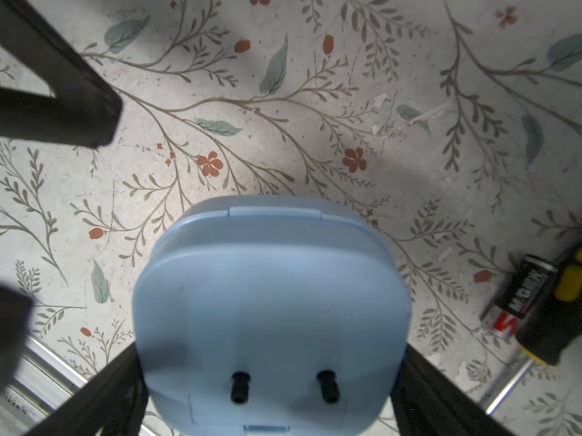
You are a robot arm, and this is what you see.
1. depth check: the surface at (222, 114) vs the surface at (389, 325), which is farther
The surface at (222, 114).
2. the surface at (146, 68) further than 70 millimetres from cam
Yes.
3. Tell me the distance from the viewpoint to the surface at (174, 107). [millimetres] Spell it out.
One hundred forty-six millimetres.
